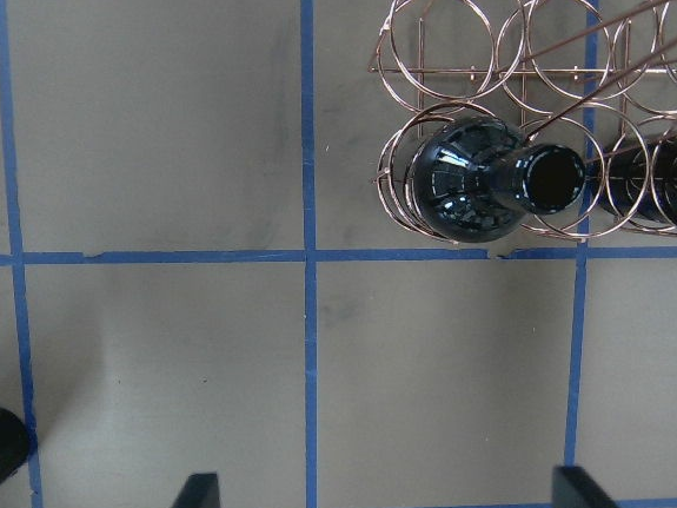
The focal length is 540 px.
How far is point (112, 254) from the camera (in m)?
0.458
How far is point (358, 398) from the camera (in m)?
0.485
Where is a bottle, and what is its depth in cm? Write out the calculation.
Location: (476, 175)
Opposite edges: (465, 118), (514, 228)
Span in pixels = √((514 - 465)² + (228 - 118)²) = 120 px
Actual span ≈ 6.7 cm
Depth = focal length · actual span / span in pixels = 540 · 6.7 / 120 = 30.1 cm
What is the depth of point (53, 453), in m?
0.479
